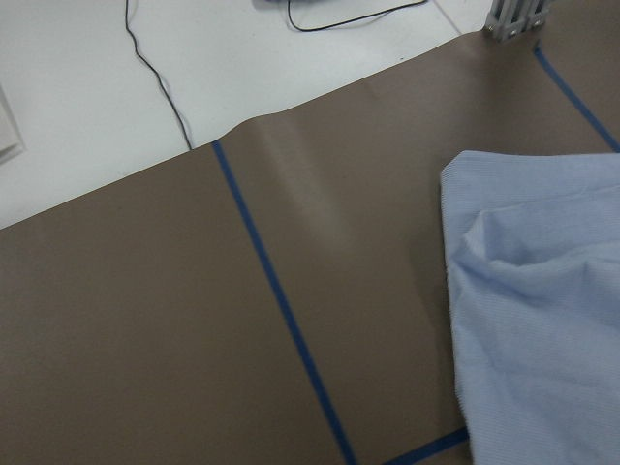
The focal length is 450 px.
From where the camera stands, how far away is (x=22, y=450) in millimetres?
440

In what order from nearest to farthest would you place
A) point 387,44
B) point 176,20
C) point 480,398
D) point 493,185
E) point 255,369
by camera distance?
point 480,398 → point 255,369 → point 493,185 → point 387,44 → point 176,20

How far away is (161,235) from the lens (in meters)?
0.508

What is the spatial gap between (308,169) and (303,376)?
0.747 ft

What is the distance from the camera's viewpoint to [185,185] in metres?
0.528

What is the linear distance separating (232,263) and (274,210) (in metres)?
0.075

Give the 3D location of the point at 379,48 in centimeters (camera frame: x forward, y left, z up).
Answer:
(70.4, -10.7, 29.1)

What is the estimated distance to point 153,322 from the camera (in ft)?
1.546

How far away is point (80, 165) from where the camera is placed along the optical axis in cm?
69.2

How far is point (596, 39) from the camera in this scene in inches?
21.08

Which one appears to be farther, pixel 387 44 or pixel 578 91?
pixel 387 44

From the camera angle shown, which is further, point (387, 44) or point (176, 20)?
point (176, 20)

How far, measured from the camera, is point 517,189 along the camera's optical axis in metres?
0.472

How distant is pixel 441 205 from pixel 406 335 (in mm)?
144

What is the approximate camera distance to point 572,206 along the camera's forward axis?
1.495ft

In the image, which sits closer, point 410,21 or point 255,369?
point 255,369

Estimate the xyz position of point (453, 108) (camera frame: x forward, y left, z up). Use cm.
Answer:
(52.3, -16.6, 14.7)

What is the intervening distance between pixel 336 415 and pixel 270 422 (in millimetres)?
62

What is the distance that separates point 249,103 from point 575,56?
0.440 meters

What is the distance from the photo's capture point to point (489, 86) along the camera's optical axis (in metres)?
0.528

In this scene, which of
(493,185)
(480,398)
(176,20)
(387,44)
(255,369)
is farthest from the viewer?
(176,20)

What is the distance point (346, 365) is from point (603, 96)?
16.33 inches

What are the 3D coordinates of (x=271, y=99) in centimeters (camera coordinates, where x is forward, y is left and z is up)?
(69.3, 6.0, 20.9)
